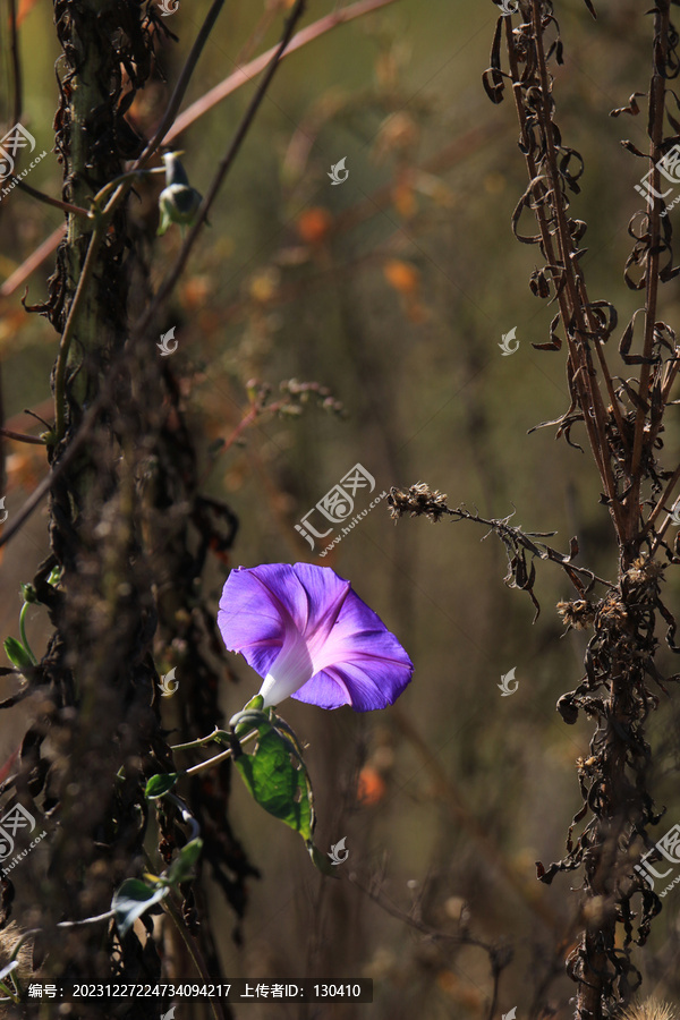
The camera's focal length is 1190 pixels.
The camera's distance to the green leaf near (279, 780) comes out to 290 mm.
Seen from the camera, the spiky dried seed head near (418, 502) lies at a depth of 312 mm.
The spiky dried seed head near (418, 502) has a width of 9 mm.
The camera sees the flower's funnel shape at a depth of 336 mm.
